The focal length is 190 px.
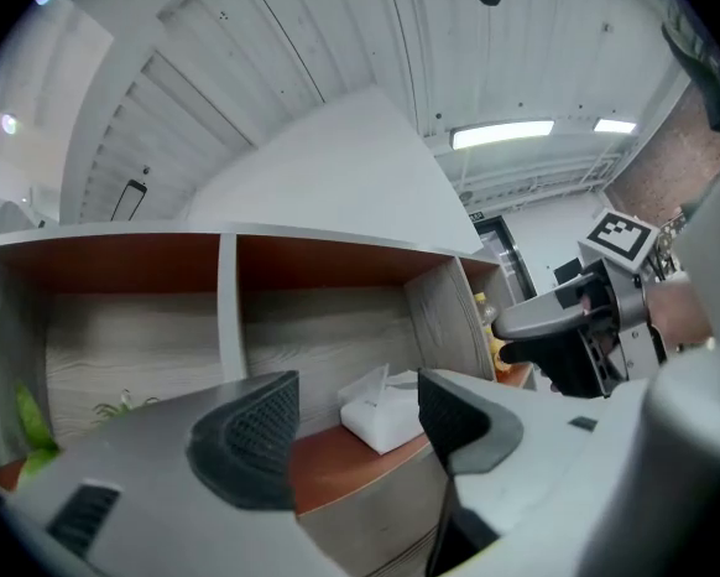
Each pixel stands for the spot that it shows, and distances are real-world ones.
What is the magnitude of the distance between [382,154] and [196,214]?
5.496 ft

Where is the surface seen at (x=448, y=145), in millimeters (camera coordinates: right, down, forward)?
(856, -1368, 1420)

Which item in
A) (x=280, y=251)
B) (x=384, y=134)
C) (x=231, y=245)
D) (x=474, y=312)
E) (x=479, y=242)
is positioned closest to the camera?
(x=231, y=245)

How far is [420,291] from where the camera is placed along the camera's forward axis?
35.1 cm

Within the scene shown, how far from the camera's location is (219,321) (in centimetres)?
9.9

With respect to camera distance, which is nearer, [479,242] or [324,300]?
[324,300]

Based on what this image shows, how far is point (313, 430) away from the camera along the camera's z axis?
0.218 metres

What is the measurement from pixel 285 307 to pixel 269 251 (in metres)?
0.117

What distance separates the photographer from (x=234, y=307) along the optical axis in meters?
0.107

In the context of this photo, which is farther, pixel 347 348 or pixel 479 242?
pixel 479 242

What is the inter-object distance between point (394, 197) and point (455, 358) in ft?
2.133

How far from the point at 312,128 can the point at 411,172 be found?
864 mm

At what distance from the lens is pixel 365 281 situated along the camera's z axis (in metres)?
0.314

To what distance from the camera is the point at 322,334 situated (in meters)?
0.270

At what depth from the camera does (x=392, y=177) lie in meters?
0.732

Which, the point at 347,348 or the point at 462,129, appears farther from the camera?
the point at 462,129

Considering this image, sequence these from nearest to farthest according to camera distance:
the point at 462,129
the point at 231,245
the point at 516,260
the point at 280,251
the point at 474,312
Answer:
the point at 231,245 → the point at 280,251 → the point at 474,312 → the point at 462,129 → the point at 516,260

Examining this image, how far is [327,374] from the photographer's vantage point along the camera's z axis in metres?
0.254

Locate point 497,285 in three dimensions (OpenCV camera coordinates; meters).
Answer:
(0.365, -0.006, 0.430)

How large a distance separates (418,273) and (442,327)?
106mm

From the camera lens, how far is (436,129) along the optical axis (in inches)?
56.07

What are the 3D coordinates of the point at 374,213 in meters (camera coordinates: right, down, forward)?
(0.058, -0.305, 0.724)

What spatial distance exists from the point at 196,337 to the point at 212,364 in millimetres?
38
